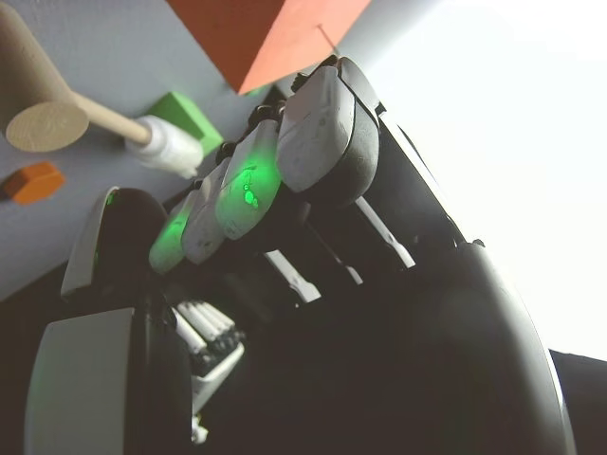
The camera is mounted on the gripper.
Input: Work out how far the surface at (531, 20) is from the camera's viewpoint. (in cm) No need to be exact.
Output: 45cm
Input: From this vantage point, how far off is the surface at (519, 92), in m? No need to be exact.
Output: 0.52m
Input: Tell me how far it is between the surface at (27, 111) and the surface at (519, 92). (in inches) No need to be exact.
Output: 25in
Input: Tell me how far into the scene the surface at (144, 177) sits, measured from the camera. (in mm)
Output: 514mm
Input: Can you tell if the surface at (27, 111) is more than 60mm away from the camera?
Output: yes
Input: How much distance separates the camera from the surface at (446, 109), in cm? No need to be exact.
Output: 59cm
